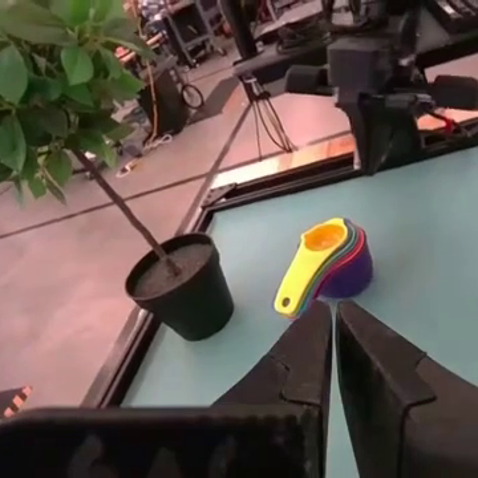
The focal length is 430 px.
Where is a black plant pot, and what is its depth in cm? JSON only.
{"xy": [193, 307], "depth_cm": 50.3}
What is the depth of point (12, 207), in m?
4.737
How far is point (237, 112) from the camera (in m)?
4.392
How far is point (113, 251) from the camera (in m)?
2.941
